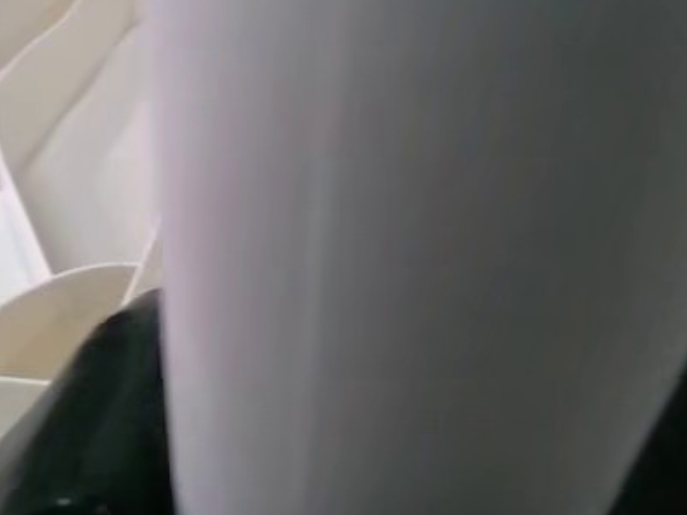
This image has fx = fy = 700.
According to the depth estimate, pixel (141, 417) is 6cm from the camera.
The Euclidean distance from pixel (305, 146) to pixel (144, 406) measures 3cm.
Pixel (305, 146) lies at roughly 5cm from the camera.
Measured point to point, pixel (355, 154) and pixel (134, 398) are 3cm apart.
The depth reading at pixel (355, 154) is 5cm.
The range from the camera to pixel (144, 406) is 6cm.
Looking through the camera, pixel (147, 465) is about 6cm away.
